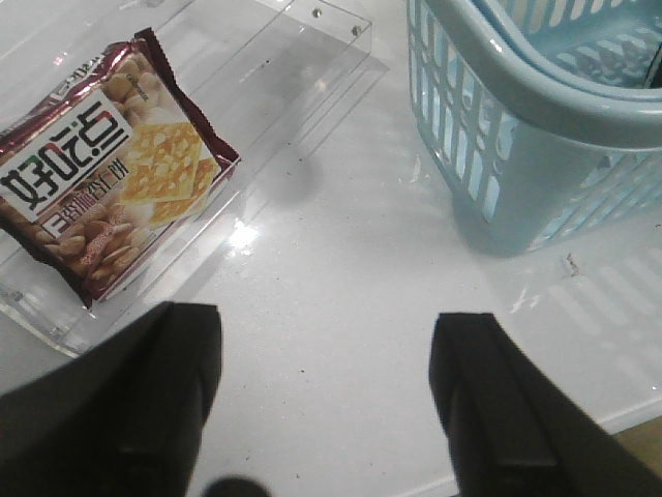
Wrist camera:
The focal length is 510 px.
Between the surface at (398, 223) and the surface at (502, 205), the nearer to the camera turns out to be the surface at (502, 205).
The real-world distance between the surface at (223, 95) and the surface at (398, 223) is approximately 7.9 in.
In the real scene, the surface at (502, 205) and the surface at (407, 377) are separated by 4.8 in, point to point.
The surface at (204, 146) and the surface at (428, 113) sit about 6.4 in from each other.
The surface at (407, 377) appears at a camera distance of 12.7 in.
